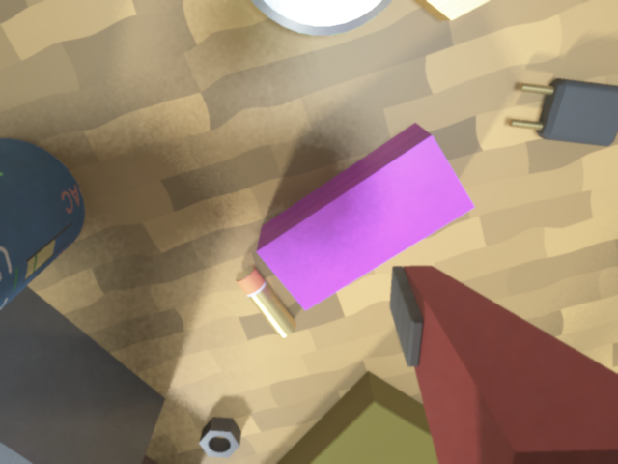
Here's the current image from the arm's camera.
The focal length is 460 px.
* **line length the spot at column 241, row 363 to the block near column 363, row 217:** 5.9 inches.
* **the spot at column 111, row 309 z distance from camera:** 12.1 inches.
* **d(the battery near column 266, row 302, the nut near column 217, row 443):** 5.3 inches.
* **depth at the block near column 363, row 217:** 9.7 inches.
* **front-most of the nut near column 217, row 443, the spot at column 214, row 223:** The spot at column 214, row 223.
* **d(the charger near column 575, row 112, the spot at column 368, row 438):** 9.4 inches.
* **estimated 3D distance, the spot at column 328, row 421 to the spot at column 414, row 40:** 10.2 inches.
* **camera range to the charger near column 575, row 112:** 9.7 inches.
